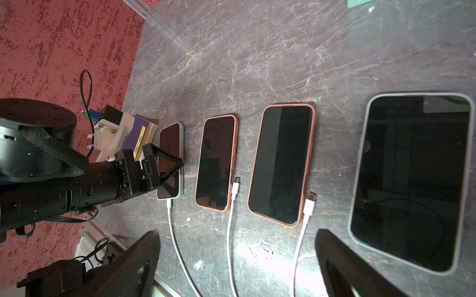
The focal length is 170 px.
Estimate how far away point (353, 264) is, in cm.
6.9
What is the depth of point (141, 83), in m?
0.532
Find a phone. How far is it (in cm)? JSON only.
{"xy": [410, 187], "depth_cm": 15.8}
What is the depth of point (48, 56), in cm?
47.4
